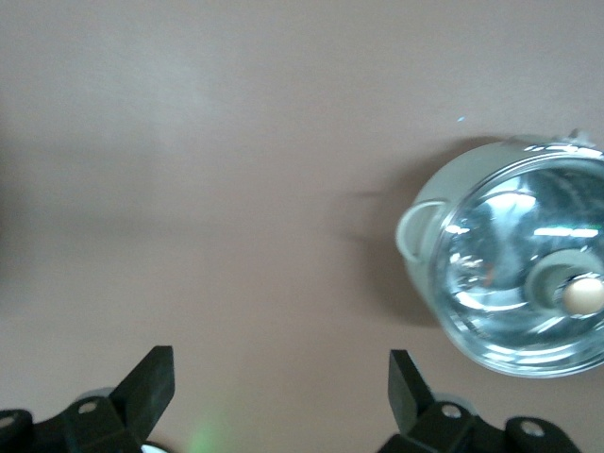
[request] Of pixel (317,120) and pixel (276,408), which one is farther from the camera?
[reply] Pixel (276,408).
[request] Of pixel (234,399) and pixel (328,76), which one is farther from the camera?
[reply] Pixel (234,399).
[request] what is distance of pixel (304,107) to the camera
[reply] 47 cm.
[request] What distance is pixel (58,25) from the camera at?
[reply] 46 cm.
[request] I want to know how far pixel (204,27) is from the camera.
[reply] 45 cm.
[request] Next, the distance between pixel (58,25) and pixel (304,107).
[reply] 33 cm.
